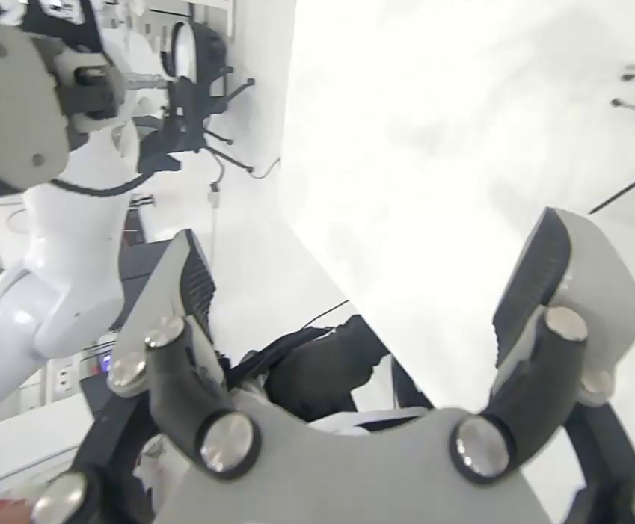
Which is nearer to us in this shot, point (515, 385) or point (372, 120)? point (515, 385)
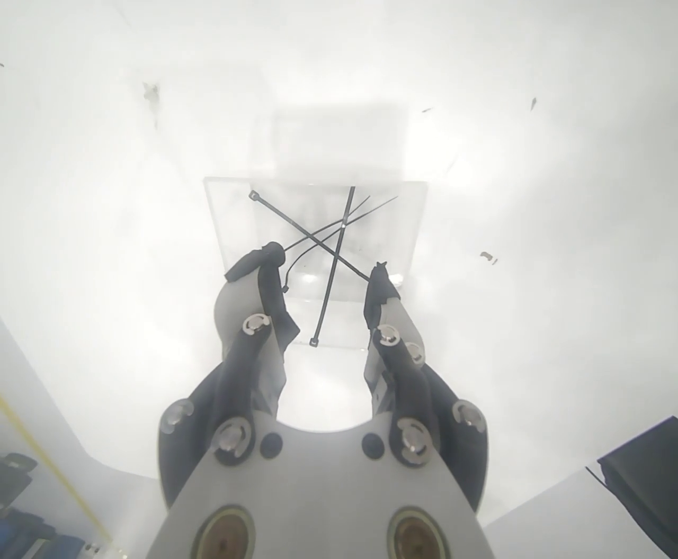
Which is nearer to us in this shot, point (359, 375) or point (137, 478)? point (359, 375)
